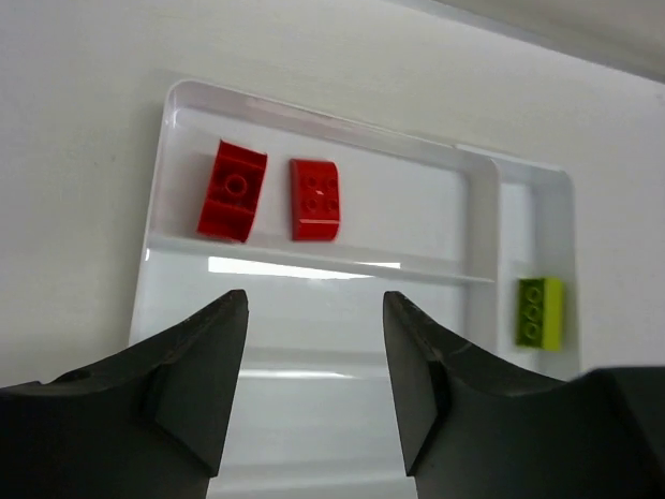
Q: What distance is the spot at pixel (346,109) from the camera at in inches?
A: 13.6 in
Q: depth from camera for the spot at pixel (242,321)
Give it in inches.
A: 5.5 in
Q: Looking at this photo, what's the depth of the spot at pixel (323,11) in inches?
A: 13.9 in
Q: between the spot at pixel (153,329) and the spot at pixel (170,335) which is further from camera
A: the spot at pixel (153,329)
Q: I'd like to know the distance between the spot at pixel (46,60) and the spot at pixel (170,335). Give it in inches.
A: 10.3 in
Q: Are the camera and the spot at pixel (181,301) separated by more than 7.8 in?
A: yes
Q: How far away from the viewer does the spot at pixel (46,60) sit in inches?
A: 10.5 in
